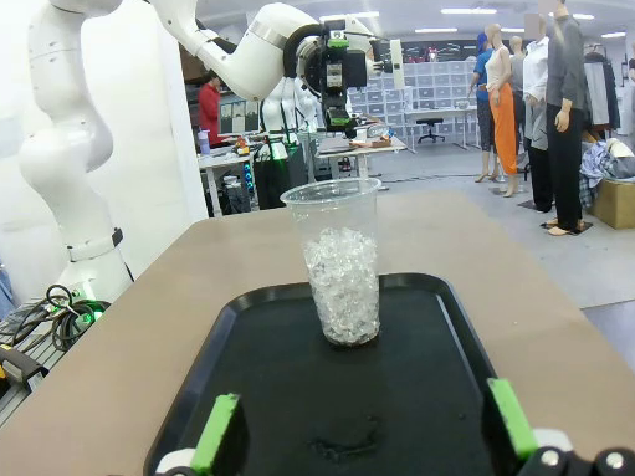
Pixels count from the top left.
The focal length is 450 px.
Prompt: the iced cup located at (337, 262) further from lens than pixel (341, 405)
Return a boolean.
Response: true

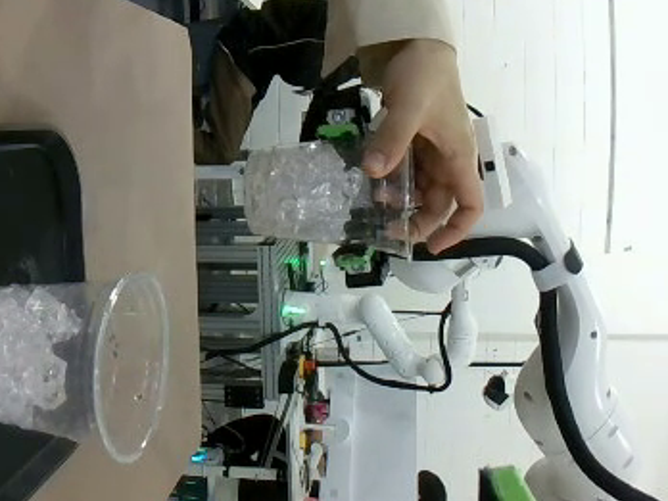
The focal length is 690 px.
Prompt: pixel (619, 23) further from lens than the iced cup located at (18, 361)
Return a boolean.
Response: true

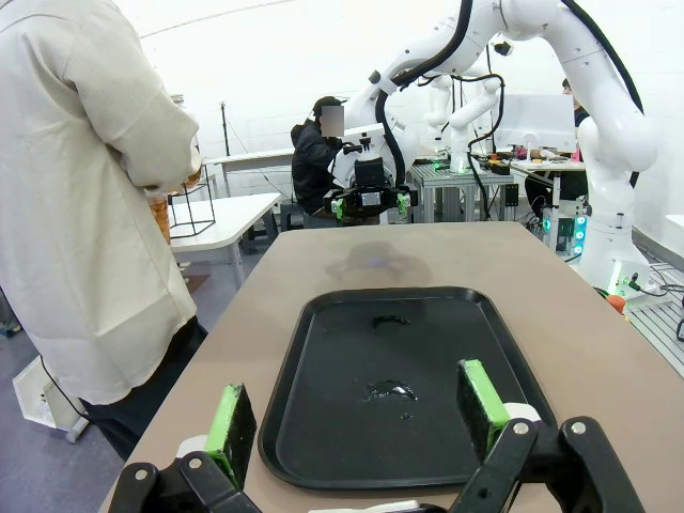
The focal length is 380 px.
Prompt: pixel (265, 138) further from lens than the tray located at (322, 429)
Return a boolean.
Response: true

